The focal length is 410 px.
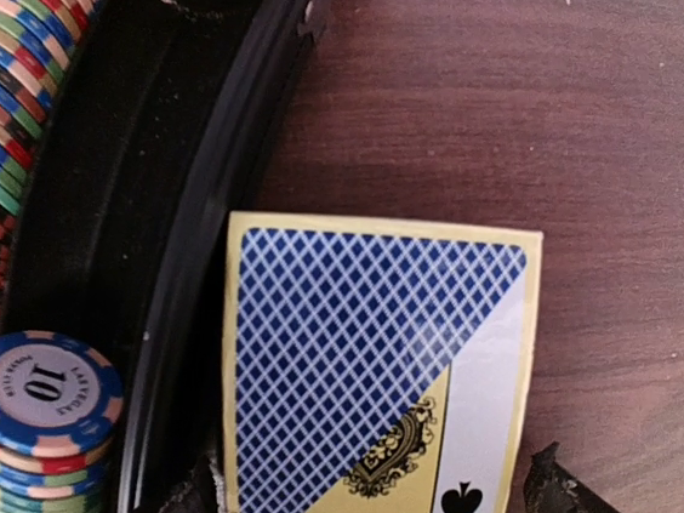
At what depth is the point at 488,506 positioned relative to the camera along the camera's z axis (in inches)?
2.98

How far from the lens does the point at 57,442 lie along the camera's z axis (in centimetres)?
6.4

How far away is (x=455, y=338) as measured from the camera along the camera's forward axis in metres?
0.077

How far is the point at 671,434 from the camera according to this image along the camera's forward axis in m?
0.092

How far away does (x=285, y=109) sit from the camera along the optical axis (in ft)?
0.318

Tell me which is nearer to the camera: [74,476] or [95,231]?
[74,476]

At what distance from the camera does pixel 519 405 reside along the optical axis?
0.076 metres

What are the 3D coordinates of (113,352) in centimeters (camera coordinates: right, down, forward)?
(-5.9, 2.4, 9.4)

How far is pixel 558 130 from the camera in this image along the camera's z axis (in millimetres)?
97

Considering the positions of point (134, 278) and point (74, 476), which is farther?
point (134, 278)

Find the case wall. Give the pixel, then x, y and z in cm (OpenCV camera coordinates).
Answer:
(200, 258), at (-2.6, 0.0, 7.3)

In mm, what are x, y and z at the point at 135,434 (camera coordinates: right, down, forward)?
(-40, 34, 68)

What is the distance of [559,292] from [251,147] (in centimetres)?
8.2

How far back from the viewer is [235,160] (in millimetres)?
73

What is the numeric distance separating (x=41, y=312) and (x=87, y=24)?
2.93 inches

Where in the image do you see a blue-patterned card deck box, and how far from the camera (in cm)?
[370,378], 7.8 cm

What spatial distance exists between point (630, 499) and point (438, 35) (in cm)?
15.3
